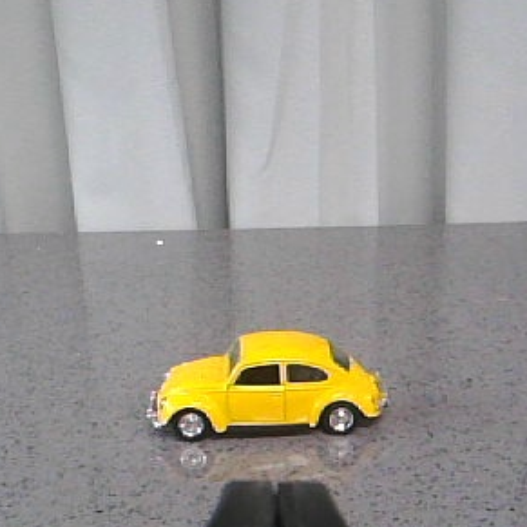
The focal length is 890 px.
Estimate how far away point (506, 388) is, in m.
0.456
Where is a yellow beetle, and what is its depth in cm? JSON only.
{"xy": [277, 377], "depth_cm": 40.9}
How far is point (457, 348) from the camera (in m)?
0.508
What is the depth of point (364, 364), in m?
0.490
